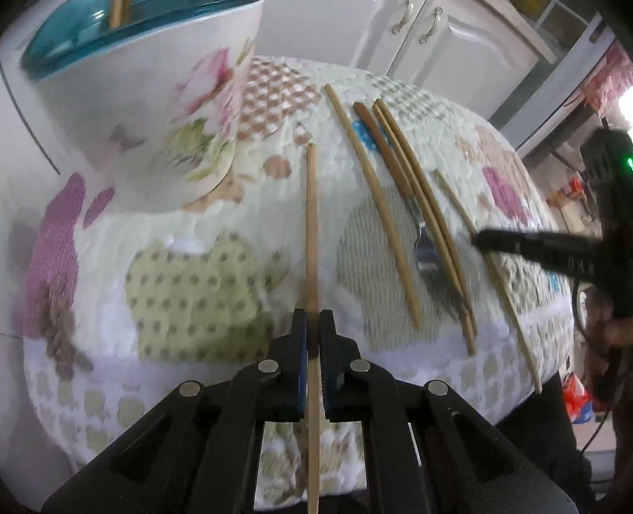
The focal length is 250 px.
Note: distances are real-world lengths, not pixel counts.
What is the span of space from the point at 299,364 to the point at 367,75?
0.319 metres

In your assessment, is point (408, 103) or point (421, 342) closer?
point (421, 342)

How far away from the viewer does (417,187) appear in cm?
18.5

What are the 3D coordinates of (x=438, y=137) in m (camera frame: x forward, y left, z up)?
(0.235, -0.136, 0.133)

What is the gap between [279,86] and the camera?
0.662 ft

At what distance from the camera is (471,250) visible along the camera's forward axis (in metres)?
0.182

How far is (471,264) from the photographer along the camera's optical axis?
0.176 m

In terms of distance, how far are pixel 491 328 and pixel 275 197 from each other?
19.0cm

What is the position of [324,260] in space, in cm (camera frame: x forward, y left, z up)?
(14.6, -0.4, -0.2)

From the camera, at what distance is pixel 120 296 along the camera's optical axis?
0.358 feet

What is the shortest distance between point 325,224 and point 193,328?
98mm

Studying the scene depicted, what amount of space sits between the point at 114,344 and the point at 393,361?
0.525 feet

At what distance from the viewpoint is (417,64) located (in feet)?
1.400

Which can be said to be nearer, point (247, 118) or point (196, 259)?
point (196, 259)

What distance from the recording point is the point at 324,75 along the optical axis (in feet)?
0.743

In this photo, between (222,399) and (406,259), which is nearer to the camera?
(222,399)

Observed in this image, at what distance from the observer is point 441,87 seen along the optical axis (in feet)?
1.619
